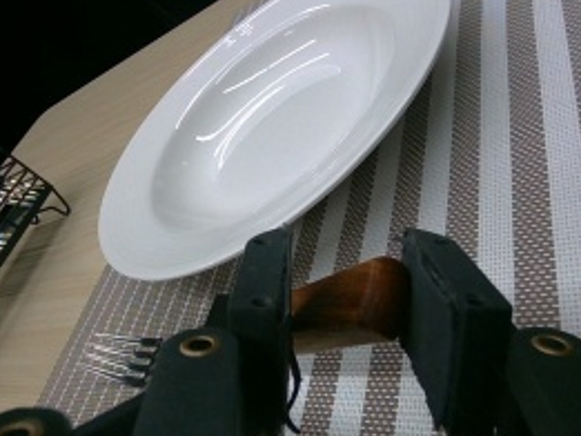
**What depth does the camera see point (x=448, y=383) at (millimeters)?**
Point (x=448, y=383) sits about 74 mm away.

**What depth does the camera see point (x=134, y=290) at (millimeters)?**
Point (x=134, y=290) sits about 278 mm away.

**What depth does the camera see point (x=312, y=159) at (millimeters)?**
Point (x=312, y=159) sits about 241 mm away.

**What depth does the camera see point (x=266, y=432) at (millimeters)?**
Point (x=266, y=432) sits about 76 mm away.

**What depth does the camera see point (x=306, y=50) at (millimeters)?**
Point (x=306, y=50) sits about 296 mm away.

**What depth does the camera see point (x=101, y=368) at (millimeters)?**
Point (x=101, y=368) sits about 250 mm away.

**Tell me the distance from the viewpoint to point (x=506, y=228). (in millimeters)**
About 156 mm.

